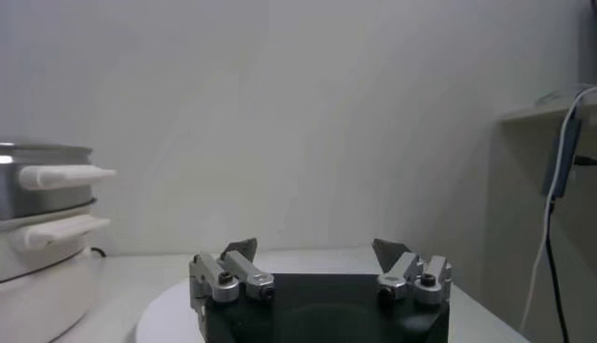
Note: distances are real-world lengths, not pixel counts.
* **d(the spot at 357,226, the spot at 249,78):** 40.9 centimetres
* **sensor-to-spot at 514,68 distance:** 72.6 centimetres
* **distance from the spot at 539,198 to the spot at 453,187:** 23.4 centimetres
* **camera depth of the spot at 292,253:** 67.7 centimetres
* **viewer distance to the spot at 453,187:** 73.4 centimetres
